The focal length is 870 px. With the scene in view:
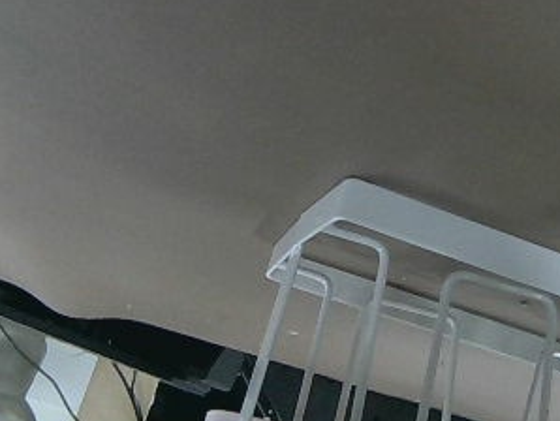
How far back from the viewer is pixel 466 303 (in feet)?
1.292

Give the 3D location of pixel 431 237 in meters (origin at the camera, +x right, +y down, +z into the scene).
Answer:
(0.048, 0.009, 0.278)

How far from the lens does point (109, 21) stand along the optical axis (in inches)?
8.98

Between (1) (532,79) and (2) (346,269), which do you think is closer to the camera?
(1) (532,79)

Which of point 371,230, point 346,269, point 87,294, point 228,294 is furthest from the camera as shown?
point 87,294

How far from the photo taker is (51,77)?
0.914 feet

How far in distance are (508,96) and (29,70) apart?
0.498 feet

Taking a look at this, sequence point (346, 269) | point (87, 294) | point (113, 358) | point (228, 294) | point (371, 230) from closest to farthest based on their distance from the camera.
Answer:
point (371, 230), point (346, 269), point (228, 294), point (87, 294), point (113, 358)

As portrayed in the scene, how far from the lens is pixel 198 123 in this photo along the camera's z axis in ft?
0.910

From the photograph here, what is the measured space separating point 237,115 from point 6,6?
67 millimetres

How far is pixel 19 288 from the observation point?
0.761 metres

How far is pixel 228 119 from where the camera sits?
266 millimetres

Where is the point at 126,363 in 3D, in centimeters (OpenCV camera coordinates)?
(-13.2, 13.3, 79.8)

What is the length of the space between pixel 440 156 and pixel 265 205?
0.359 ft

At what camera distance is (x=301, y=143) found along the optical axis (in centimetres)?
26.6

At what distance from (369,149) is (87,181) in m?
0.167

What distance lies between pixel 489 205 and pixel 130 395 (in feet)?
3.694

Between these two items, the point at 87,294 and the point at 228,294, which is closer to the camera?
the point at 228,294

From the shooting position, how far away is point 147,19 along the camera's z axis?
22.0 cm

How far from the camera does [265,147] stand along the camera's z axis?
0.917ft

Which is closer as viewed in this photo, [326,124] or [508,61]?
[508,61]

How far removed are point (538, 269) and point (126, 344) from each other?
1.857 feet

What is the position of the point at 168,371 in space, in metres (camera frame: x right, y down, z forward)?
(-0.097, 0.142, 0.802)
